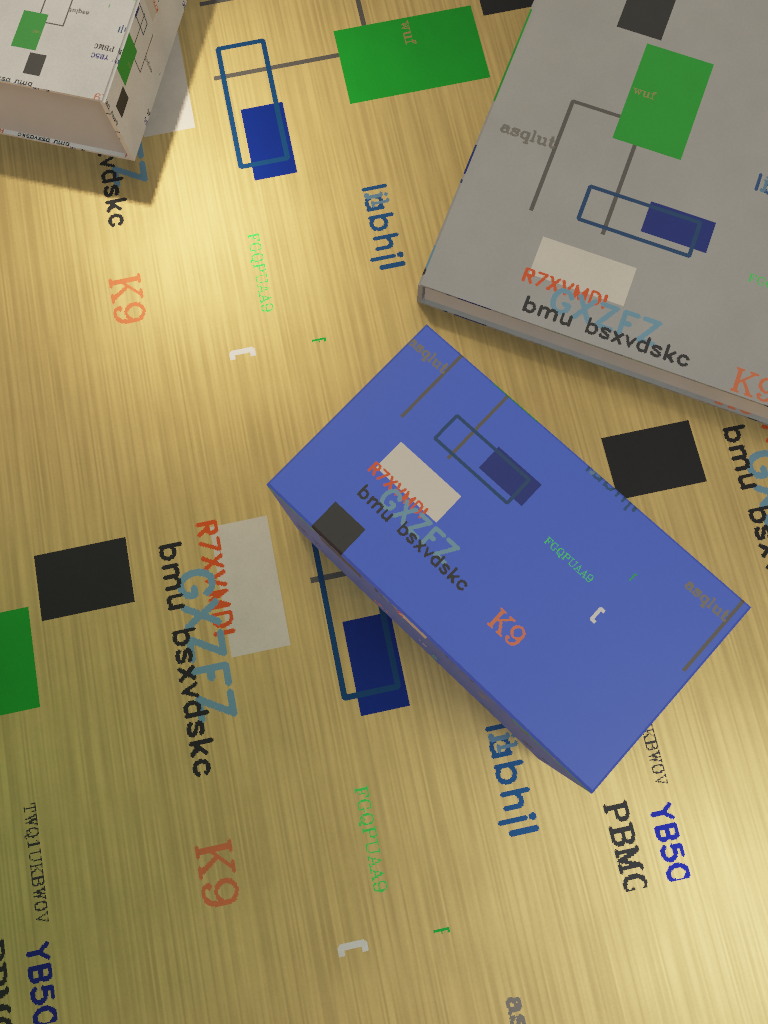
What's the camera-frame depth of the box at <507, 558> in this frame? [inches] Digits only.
8.5

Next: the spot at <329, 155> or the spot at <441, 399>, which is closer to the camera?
spot at <441, 399>

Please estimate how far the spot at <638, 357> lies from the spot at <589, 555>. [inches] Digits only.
4.4

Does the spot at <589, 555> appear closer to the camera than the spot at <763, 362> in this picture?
yes

